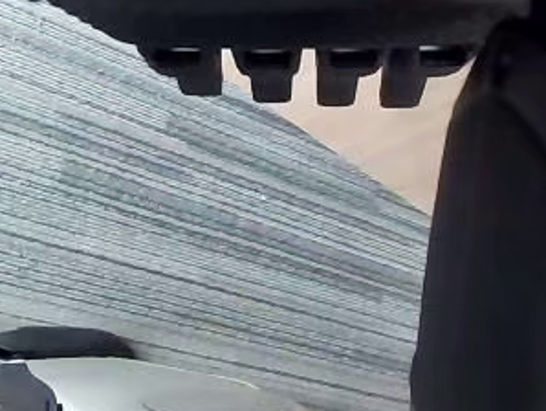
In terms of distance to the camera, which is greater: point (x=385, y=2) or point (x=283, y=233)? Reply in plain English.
Point (x=283, y=233).
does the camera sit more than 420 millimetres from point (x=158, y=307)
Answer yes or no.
yes
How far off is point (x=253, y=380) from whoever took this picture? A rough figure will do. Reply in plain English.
Looks like 553 millimetres.
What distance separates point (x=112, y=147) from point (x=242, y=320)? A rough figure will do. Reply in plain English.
The distance is about 210 millimetres.
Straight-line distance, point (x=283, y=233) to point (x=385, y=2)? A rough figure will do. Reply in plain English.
Approximately 519 millimetres.
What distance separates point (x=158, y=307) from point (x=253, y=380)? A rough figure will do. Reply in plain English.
Somewhere around 121 millimetres.
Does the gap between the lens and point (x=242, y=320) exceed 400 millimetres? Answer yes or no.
yes
